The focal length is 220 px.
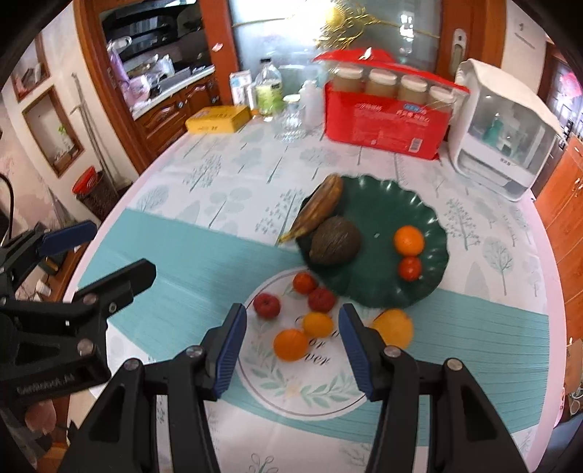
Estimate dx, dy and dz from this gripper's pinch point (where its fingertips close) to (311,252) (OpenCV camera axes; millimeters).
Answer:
(23, -34, 157)

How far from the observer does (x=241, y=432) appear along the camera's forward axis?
0.646 ft

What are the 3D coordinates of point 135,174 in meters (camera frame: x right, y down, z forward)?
(-1.025, -0.495, 1.126)

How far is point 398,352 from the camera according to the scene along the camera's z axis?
0.074m

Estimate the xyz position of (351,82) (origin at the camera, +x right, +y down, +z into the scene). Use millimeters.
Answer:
(116, -329, 334)

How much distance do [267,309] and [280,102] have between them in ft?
1.843

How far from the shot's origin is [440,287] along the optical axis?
0.278 m

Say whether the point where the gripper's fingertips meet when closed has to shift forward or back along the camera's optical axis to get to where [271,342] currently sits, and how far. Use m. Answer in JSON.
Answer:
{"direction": "forward", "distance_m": 0.131}

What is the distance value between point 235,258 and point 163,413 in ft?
0.860

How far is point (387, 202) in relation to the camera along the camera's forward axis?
0.357 meters

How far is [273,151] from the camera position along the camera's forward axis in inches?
18.72

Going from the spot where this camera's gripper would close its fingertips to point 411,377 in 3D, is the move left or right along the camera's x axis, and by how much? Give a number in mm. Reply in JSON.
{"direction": "right", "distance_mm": 40}

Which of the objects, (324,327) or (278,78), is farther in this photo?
(278,78)

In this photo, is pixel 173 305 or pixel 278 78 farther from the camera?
pixel 278 78

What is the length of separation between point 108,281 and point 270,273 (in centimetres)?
23.9

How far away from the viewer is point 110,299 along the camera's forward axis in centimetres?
7.7

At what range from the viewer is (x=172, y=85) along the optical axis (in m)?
1.103

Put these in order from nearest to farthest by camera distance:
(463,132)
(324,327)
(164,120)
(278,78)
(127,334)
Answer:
(324,327) → (127,334) → (463,132) → (278,78) → (164,120)

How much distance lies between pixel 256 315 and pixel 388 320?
165 mm

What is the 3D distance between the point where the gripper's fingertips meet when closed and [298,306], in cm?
15.9

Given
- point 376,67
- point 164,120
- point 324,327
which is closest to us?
point 324,327

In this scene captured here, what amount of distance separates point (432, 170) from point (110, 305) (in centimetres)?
57.8

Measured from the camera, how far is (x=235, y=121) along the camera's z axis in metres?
0.535

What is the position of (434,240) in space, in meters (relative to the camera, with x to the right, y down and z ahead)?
(0.224, -0.016, 0.300)

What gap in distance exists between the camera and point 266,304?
0.260m

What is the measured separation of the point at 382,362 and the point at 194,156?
23.35 inches
